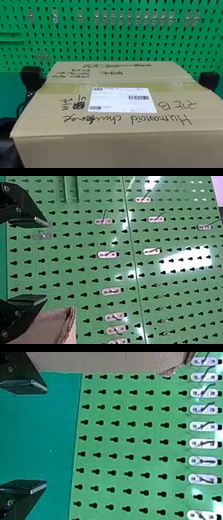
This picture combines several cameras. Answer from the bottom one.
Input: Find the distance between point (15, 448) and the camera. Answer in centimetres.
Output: roughly 38.2 cm
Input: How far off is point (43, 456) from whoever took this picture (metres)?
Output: roughly 0.468 m
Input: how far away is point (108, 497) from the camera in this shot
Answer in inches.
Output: roughly 22.8 in
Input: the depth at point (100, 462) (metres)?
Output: roughly 0.599 m
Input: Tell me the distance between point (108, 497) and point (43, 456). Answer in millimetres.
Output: roughly 236 mm
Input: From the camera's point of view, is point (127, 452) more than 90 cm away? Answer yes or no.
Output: no
